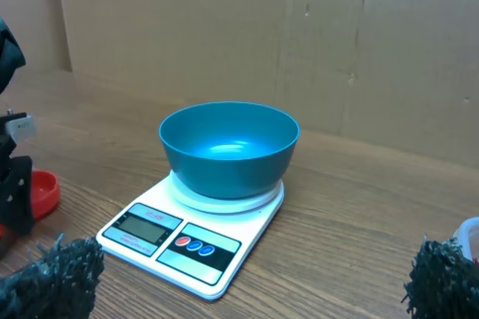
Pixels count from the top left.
1. Looking at this photo directly, which side of the picture is the display on, right or left?
left
2. Moving the display away from the photo's centre by pulling: which side is the puller on, left or right?
left
